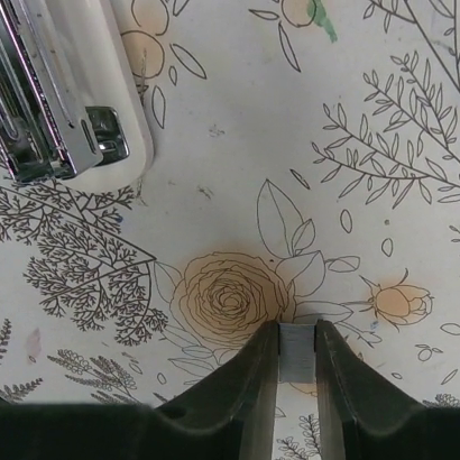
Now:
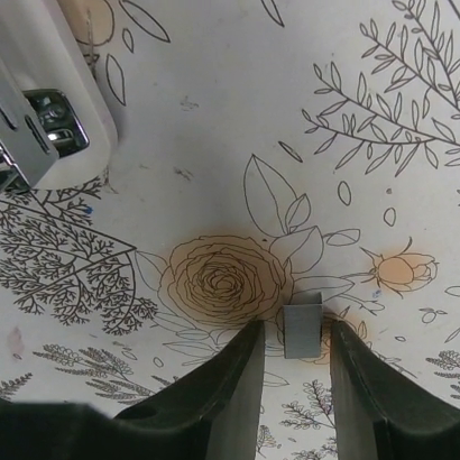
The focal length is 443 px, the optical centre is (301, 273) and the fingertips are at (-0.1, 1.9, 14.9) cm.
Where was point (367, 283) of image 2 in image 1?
[365, 312]
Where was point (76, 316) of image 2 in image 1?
[93, 322]
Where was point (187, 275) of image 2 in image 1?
[199, 289]
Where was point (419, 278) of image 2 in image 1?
[415, 312]
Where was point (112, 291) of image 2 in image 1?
[129, 299]
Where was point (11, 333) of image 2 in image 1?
[31, 334]
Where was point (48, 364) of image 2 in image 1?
[59, 370]
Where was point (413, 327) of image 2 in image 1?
[409, 363]
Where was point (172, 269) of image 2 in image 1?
[185, 282]
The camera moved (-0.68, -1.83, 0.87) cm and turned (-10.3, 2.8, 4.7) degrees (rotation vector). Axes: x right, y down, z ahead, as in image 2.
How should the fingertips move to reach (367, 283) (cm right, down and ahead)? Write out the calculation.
Match in image 1: (365, 312)
Lens distortion: small
With the camera's turn undone = (365, 312) rotated by (10.3, -2.8, -4.7) degrees = (343, 228)
Parallax in y = 228 - 283 = -55 px
Pixels from centre = 228 - 273 = -45 px
Depth = (focal length * move down - pixels from centre * move ahead) / parallax = (443 * (-1.83) - (-45) * 0.87) / (-55) = (-810.69 - (-39.15)) / (-55) = -771.54 / (-55) = 14.0 cm
Right of the camera = (x - centre x) * depth / focal length = (367 - 301) * 14.0 / 443 = 2.1 cm
Down from the camera = (y - centre y) * depth / focal length = (283 - 273) * 14.0 / 443 = 0.3 cm
Offset = (right, down, depth) - fingertips = (2.1, 0.3, 14.0) - (-0.1, 1.9, 14.9) = (2.2, -1.6, -0.9) cm
Is that point where the fingertips would close? maybe
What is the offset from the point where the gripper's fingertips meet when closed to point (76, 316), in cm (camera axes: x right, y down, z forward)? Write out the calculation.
Match in image 1: (93, 322)
Lens distortion: small
With the camera's turn undone = (93, 322) rotated by (10.3, -2.8, -4.7) degrees = (69, 260)
Parallax in y = 260 - 316 = -56 px
Pixels from centre = 260 - 273 = -13 px
Depth = (focal length * move down - pixels from centre * move ahead) / parallax = (443 * (-1.83) - (-13) * 0.87) / (-56) = (-810.69 - (-11.31)) / (-56) = -799.38 / (-56) = 14.3 cm
Right of the camera = (x - centre x) * depth / focal length = (76 - 301) * 14.3 / 443 = -7.3 cm
Down from the camera = (y - centre y) * depth / focal length = (316 - 273) * 14.3 / 443 = 1.4 cm
Offset = (right, down, depth) - fingertips = (-7.3, 1.4, 14.3) - (-0.1, 1.9, 14.9) = (-7.2, -0.5, -0.6) cm
Is that point where the fingertips would close? no
